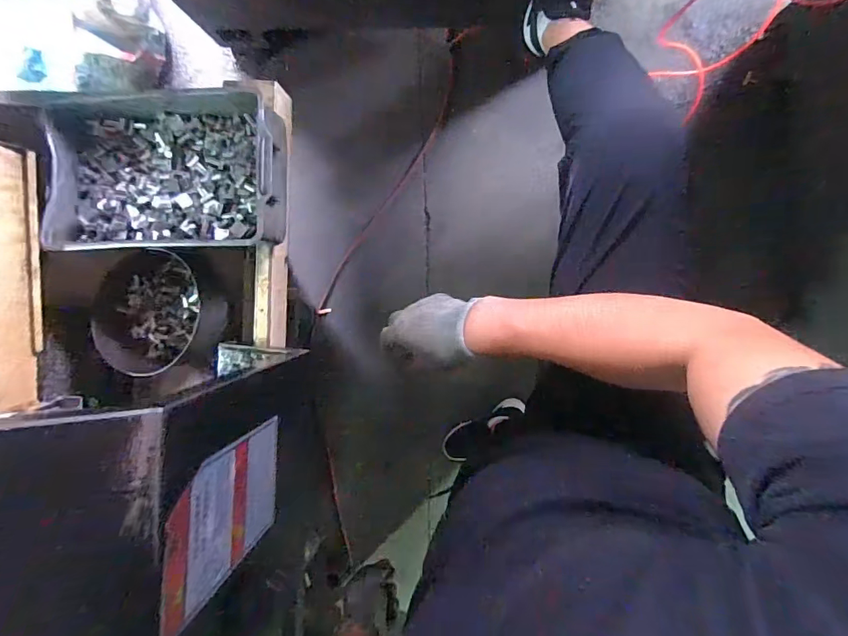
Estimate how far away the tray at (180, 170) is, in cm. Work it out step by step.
Edges: (49, 173), (287, 165)
True span ≈ 35.1 cm
Span in the image = √((287 − 49)² + (173 − 165)²) = 238 px
Focal length ≈ 460 px
Distance = focal length × true span ÷ span in the image = 460 × 35.1 ÷ 238 = 67.8 cm
